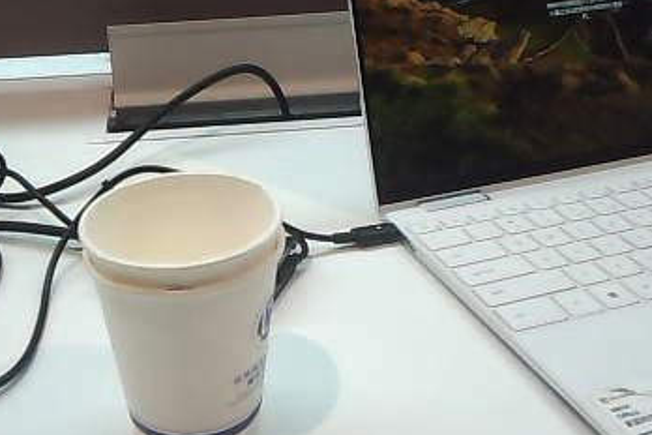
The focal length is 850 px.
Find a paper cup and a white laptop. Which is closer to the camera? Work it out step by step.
Paper cup: pixel (182, 246), depth: about 33.9 cm
White laptop: pixel (564, 2), depth: about 50.8 cm
Comparison: 33.9 < 50.8
Answer: paper cup
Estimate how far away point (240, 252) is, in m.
0.28
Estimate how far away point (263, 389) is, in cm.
33.5
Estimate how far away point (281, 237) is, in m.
0.30
